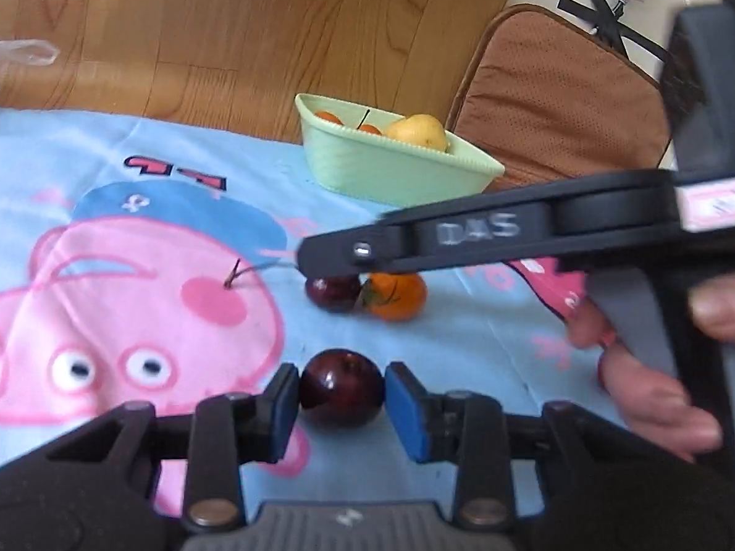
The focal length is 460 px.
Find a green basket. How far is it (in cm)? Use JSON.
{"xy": [349, 161], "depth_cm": 33.6}
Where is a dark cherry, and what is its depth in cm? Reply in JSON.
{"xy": [342, 387], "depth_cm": 14.5}
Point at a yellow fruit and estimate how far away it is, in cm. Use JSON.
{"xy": [421, 131], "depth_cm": 42.7}
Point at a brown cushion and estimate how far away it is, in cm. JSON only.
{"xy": [548, 100], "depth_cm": 49.8}
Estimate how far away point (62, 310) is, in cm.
16.8
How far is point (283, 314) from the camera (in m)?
0.213
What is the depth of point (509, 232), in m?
0.117
